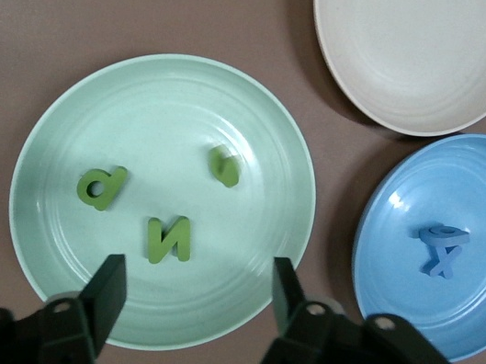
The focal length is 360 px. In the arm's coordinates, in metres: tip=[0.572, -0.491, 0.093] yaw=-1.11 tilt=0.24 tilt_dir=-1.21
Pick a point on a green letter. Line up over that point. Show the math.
Green letter: pixel (160, 244)
Where the gripper would land: (177, 224)
Error right in the picture: about -0.012 m
Error up in the picture: about -0.014 m
Picture right, in the arm's axes = (cos(yaw), sin(yaw)) = (cos(-1.11), sin(-1.11)) = (0.445, -0.896)
Picture up, in the arm's axes = (-sin(yaw), cos(yaw)) = (0.896, 0.445)
Move = error right * picture right + error up * picture up = -0.012 * (0.445, -0.896) + (-0.014) * (0.896, 0.445) = (-0.018, 0.005) m
Goal = tip + move = (0.572, -0.491) + (-0.018, 0.005) = (0.554, -0.486) m
Distance to move = sqrt((-0.018)^2 + 0.005^2) = 0.019 m
Lined up before moving (within 0.02 m)? 0.019 < 0.02, so yes
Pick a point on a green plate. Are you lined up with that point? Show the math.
Green plate: pixel (150, 115)
Where the gripper would land: (177, 224)
Error right in the picture: about -0.015 m
Error up in the picture: about 0.076 m
Picture right, in the arm's axes = (cos(yaw), sin(yaw)) = (cos(-1.11), sin(-1.11)) = (0.445, -0.896)
Picture up, in the arm's axes = (-sin(yaw), cos(yaw)) = (0.896, 0.445)
Move = error right * picture right + error up * picture up = -0.015 * (0.445, -0.896) + 0.076 * (0.896, 0.445) = (0.061, 0.047) m
Goal = tip + move = (0.572, -0.491) + (0.061, 0.047) = (0.633, -0.444) m
Distance to move = sqrt(0.061^2 + 0.047^2) = 0.077 m
Lined up (within 0.02 m)? 0.077 >= 0.02, so no
